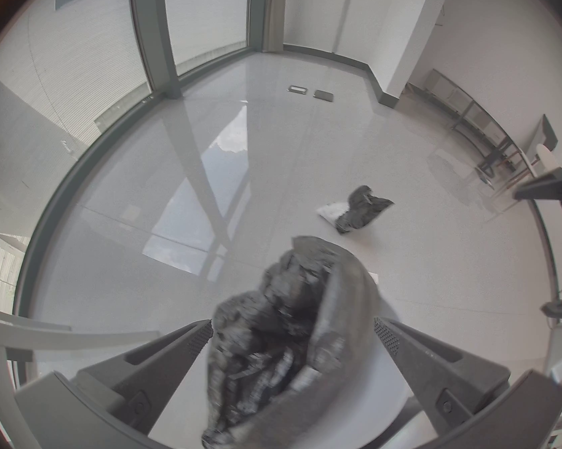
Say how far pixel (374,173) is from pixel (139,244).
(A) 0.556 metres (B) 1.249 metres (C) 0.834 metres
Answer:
C
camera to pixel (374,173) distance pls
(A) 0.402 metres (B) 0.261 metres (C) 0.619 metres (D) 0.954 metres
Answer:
C
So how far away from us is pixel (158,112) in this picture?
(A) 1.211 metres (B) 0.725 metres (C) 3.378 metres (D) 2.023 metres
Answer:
B
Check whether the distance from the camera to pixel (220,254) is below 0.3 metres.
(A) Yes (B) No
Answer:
B
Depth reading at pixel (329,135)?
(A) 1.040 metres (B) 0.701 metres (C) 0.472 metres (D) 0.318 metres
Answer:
B
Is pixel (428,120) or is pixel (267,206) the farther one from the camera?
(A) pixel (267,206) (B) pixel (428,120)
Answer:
B
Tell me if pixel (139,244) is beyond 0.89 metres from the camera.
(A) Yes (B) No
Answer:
B
